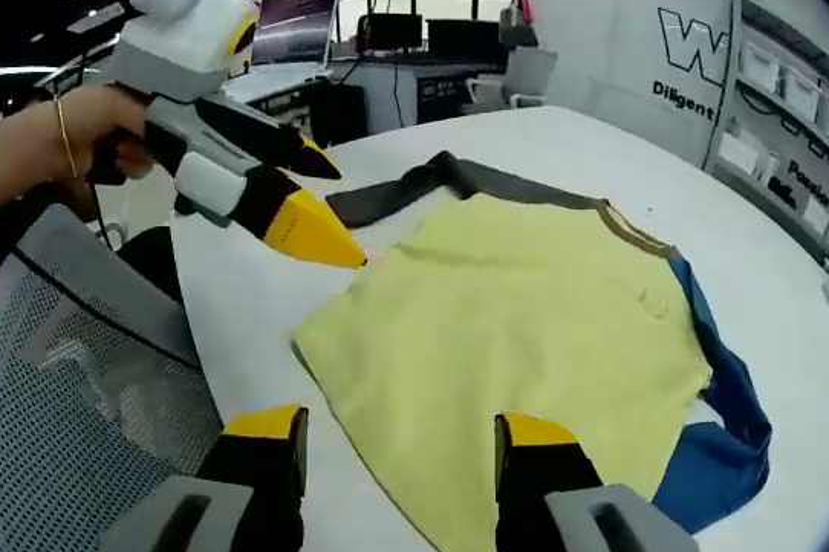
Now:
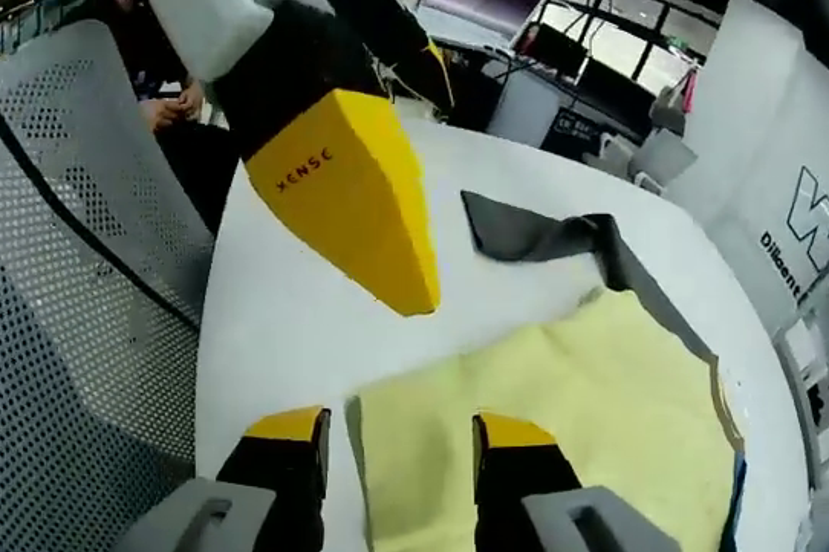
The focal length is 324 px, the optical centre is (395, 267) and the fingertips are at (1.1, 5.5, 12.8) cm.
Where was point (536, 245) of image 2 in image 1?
[384, 205]
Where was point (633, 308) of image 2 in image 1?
[488, 203]
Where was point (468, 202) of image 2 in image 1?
[332, 202]
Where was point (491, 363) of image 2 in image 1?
[371, 286]
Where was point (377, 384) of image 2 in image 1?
[303, 326]
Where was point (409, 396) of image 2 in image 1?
[324, 323]
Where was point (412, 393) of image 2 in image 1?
[325, 321]
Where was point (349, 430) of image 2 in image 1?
[295, 355]
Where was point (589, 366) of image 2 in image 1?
[454, 258]
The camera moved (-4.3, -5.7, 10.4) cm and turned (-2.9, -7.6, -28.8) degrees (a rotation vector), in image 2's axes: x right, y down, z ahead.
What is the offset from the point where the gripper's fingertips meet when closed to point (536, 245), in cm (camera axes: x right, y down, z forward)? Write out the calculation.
Match in image 1: (384, 205)
Lens distortion: too large to triangulate
Depth by eye ≈ 26.5 cm
Right of the camera ≈ 12.4 cm
Down from the camera ≈ -2.0 cm
From the fingertips = (right, down, depth) - fingertips = (12.4, -2.0, 26.5) - (1.1, 5.5, 12.8) = (11.3, -7.5, 13.7) cm
Between the fingers? no
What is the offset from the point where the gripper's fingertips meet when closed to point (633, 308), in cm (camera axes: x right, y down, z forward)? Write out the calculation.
Match in image 1: (488, 203)
Lens distortion: too large to triangulate
Depth by eye ≈ 24.6 cm
Right of the camera ≈ 22.8 cm
Down from the camera ≈ 3.9 cm
From the fingertips = (right, down, depth) - fingertips = (22.8, 3.9, 24.6) - (1.1, 5.5, 12.8) = (21.7, -1.6, 11.8) cm
Between the fingers? no
